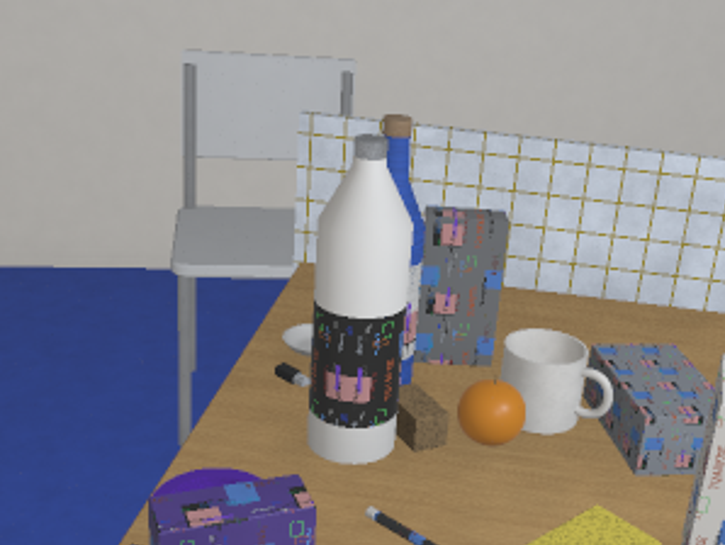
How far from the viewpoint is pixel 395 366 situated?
943mm

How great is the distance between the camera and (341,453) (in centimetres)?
95.7

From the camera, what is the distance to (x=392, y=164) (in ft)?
3.34

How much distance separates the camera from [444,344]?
1161mm

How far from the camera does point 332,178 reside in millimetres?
1399

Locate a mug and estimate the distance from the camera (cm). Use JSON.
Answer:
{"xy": [551, 385], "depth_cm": 101.2}

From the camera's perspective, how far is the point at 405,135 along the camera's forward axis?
1009 millimetres

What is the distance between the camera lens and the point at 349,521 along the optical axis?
874 millimetres

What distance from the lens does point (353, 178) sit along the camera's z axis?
2.901 feet
